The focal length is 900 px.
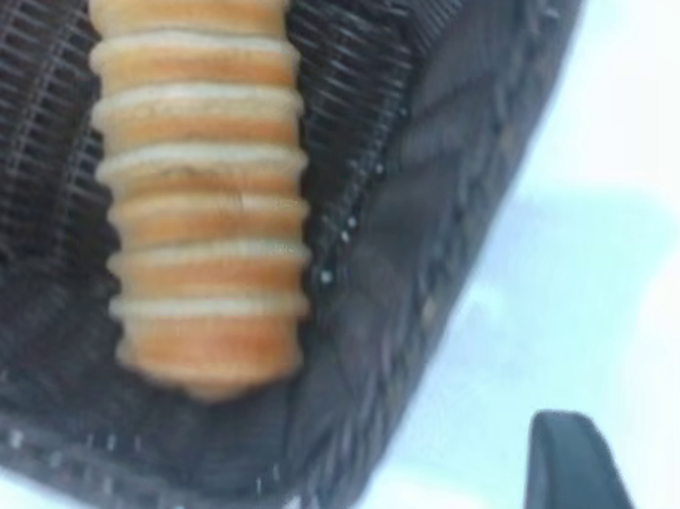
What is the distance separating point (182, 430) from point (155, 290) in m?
0.042

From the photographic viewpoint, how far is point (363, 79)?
0.322 metres

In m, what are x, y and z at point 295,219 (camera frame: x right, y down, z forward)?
(-0.014, -0.011, 0.280)

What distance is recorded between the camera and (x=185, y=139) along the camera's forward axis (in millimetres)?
271

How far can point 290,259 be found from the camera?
0.277 m

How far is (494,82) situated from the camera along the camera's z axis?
23.1cm

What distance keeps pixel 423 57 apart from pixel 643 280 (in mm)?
112

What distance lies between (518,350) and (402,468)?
6.0 cm

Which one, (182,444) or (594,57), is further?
(594,57)

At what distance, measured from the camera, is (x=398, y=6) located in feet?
1.015

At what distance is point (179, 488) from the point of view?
0.235 m

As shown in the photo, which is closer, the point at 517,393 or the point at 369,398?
the point at 369,398

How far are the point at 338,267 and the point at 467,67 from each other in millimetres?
90

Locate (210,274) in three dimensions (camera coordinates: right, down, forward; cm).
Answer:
(-3.8, 0.6, 26.5)

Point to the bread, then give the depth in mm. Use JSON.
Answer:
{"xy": [200, 155], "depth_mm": 271}

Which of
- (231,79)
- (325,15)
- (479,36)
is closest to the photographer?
(479,36)

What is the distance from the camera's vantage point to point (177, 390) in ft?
0.878

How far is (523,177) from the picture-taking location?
1.074ft
